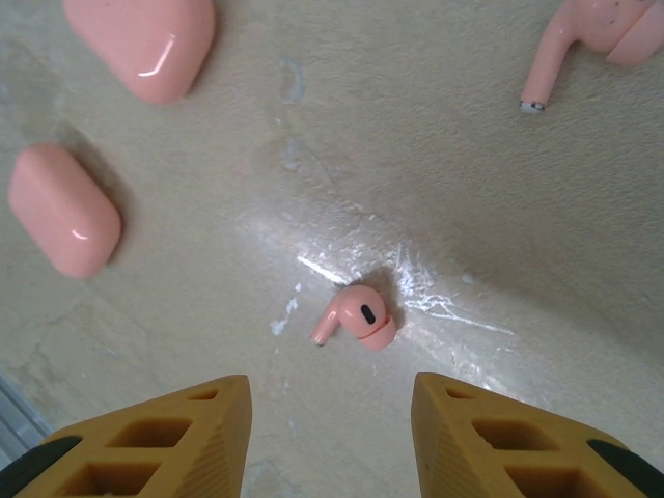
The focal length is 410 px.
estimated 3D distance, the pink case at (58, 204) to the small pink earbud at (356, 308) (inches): 5.5
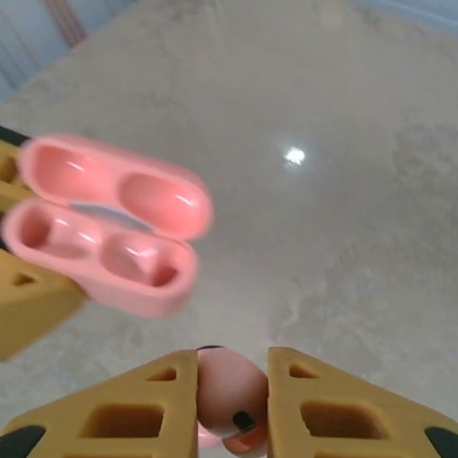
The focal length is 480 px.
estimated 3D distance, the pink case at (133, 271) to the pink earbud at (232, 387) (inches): 2.8
